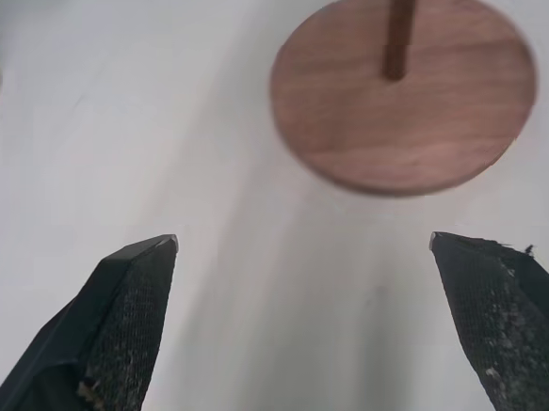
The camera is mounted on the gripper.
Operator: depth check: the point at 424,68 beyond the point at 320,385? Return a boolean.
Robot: true
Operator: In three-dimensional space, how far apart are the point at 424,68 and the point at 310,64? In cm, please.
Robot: 6.5 centimeters
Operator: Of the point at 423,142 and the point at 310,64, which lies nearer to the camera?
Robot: the point at 423,142
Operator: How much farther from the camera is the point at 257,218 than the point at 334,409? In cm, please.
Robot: 4.5 centimeters
